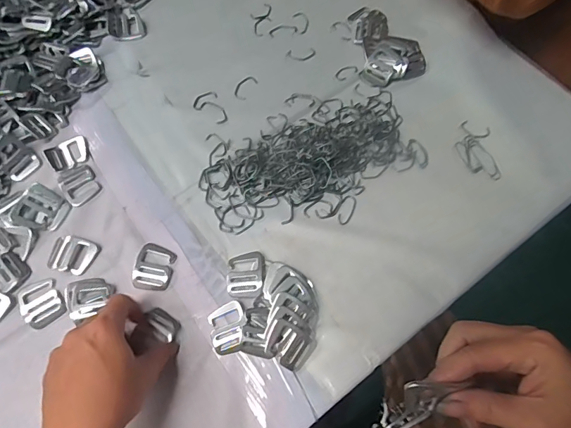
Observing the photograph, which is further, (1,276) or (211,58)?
(211,58)

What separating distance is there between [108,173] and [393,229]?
1.038ft

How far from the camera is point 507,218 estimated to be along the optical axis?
0.433m

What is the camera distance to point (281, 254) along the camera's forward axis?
0.416m

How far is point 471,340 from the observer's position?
0.279 m

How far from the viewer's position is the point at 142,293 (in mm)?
400

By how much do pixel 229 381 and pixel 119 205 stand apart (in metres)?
0.215

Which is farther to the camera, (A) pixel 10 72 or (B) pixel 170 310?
(A) pixel 10 72

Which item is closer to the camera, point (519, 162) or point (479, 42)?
point (519, 162)

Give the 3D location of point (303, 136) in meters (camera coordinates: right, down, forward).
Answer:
(0.021, -0.088, 0.466)

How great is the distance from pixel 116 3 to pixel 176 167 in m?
0.258

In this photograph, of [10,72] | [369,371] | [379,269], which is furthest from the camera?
[10,72]

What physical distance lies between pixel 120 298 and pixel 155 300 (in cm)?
4.8

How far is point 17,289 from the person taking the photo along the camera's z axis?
1.313 ft

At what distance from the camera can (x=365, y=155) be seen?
46.1 centimetres

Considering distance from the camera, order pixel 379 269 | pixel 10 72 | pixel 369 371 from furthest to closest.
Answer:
pixel 10 72 → pixel 379 269 → pixel 369 371

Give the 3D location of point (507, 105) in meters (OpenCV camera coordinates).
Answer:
(0.255, -0.124, 0.473)

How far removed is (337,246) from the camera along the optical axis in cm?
42.2

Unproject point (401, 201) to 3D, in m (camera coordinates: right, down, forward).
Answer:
(0.127, -0.014, 0.451)

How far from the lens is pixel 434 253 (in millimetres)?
429

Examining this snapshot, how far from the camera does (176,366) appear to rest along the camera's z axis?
381 mm

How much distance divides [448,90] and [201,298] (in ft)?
1.206

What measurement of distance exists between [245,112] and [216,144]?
5.4cm
